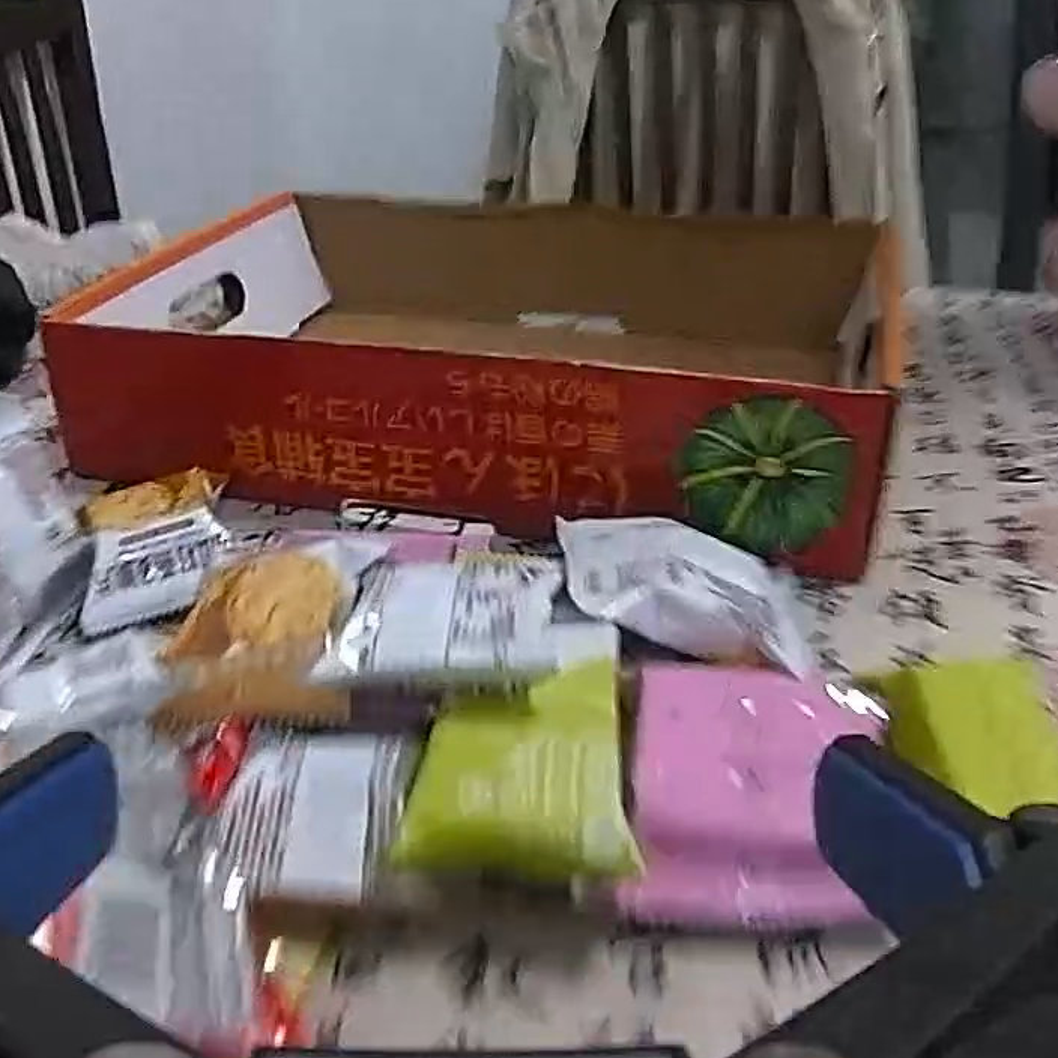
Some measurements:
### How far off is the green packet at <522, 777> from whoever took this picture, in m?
Approximately 0.242 m.

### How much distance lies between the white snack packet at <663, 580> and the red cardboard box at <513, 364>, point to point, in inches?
Close to 3.6 in.

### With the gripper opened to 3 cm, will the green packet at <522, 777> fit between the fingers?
no

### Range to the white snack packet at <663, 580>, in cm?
Somewhere near 31.5 cm.

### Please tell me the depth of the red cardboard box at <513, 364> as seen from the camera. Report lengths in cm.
It's about 36.2 cm away.

